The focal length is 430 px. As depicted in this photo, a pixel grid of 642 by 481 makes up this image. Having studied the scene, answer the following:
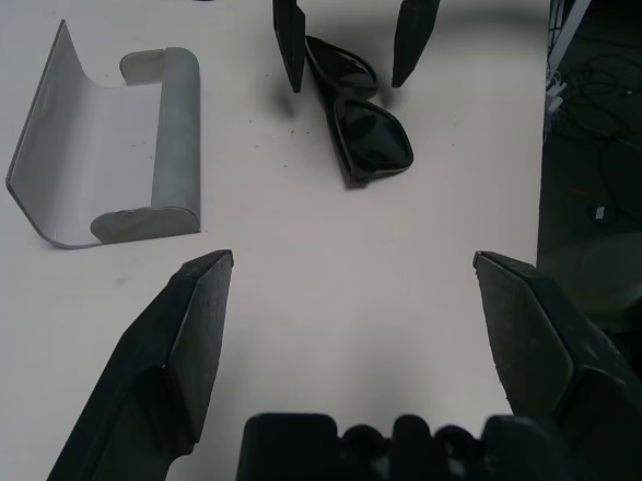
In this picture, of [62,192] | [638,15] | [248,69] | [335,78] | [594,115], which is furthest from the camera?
[638,15]

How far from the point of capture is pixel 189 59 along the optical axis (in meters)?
0.303

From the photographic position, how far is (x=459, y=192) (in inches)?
10.12

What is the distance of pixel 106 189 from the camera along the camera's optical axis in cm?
26.0

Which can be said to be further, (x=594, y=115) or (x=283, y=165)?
(x=594, y=115)

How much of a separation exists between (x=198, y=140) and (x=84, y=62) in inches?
5.83

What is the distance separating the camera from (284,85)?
32.1 centimetres

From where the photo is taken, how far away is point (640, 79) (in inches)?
61.68

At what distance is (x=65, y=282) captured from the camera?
0.226 meters

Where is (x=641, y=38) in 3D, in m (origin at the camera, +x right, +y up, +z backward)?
(1.295, 0.816, -1.708)

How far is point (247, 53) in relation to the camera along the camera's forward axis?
13.66 inches

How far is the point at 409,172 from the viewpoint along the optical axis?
10.55 inches

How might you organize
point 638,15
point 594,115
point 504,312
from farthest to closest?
point 638,15 → point 594,115 → point 504,312

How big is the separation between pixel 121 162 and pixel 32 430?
6.32 inches

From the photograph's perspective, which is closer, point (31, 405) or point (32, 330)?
point (31, 405)

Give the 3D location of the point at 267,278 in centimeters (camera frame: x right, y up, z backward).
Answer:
(-2.8, -1.9, -22.6)

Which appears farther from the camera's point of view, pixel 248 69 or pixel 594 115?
pixel 594 115

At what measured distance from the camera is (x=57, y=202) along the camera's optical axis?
0.242m

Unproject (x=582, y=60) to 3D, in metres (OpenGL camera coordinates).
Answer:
(1.014, 0.700, -1.640)

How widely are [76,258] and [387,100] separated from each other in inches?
8.95

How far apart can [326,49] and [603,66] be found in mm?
1763

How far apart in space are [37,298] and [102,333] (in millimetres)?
44

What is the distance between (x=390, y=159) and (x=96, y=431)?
0.227 meters
